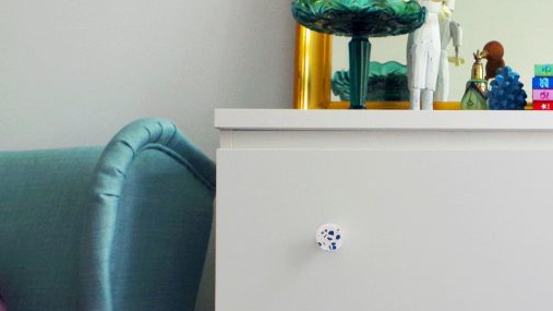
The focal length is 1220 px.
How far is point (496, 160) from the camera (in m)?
1.472
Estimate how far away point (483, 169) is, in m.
1.473
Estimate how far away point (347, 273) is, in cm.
147.8
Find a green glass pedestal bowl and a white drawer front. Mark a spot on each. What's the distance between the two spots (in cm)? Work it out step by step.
Green glass pedestal bowl: at (359, 26), depth ≈ 166.9 cm
White drawer front: at (528, 234), depth ≈ 147.8 cm
Difference across the image ≈ 36.3 cm
Depth difference = 166.9 - 147.8 = 19.1 cm
Straight-line distance = sqrt(difference across the image^2 + depth difference^2) = sqrt(36.3^2 + 19.1^2) = 41.0 cm
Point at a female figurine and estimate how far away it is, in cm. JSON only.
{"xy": [431, 31], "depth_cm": 175.8}
